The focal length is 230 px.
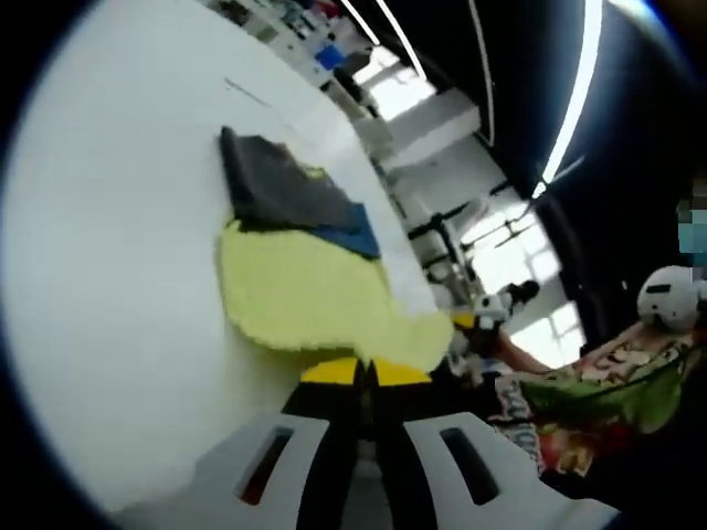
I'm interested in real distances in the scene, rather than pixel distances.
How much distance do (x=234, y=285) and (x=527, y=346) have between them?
4.889 m

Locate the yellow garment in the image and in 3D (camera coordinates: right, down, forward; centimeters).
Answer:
(309, 309), at (-5.9, 5.5, 25.1)

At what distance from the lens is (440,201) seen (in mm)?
4412

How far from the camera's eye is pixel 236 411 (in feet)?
0.424

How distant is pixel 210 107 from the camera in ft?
0.771

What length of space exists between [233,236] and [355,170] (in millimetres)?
575

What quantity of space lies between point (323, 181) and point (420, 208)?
206.2 centimetres

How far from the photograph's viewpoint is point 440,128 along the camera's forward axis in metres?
3.531

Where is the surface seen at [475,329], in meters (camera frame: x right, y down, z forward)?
(0.222, 0.137, 0.412)

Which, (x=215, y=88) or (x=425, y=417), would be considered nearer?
(x=425, y=417)

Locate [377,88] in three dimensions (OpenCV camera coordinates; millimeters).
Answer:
(341, -4090, 4522)

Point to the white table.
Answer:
(99, 276)

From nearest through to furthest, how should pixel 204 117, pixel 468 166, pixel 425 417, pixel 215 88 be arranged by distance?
pixel 425 417, pixel 204 117, pixel 215 88, pixel 468 166

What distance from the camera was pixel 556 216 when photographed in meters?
3.166

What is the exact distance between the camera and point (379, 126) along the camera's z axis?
7.755ft

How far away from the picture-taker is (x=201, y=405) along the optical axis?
10.9cm

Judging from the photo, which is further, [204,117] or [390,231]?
[390,231]

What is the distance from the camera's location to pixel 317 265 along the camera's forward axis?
306 millimetres

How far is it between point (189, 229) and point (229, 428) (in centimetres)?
16.7
